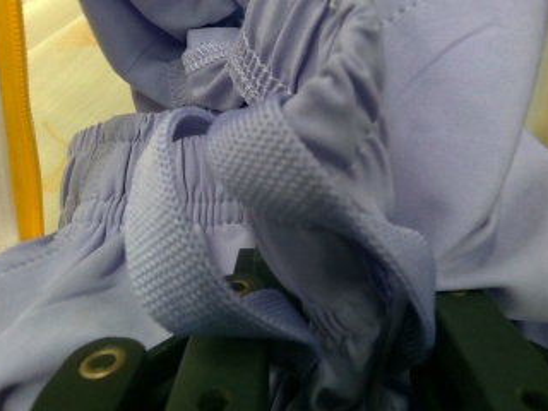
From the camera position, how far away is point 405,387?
0.240 feet

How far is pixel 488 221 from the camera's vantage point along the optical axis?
0.242 ft

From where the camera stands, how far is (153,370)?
65 mm

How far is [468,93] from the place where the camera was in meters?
0.076

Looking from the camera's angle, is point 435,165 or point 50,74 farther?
point 50,74

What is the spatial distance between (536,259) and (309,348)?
49 millimetres

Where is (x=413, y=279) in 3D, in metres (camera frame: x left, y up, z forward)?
(-0.024, -0.013, 0.064)

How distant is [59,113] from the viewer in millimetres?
232

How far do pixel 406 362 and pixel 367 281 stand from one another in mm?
19

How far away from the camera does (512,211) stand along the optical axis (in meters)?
0.075

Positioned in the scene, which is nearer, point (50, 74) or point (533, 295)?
point (533, 295)

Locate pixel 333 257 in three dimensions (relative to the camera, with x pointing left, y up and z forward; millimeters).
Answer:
(-10, -9, 65)

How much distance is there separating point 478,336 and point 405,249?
1.8 centimetres

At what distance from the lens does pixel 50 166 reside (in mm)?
212

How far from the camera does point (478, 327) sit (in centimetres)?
6.2

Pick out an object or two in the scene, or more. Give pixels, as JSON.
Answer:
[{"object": "elastic waistband", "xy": [204, 190]}]

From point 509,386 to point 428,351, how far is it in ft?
0.060
